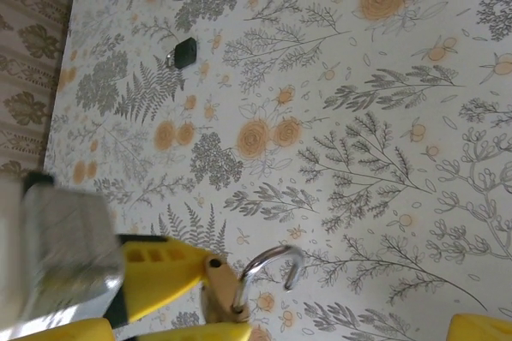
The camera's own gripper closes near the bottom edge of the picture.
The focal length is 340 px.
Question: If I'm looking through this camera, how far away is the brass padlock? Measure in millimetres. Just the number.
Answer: 190

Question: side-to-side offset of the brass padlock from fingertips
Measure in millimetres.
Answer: 29 left

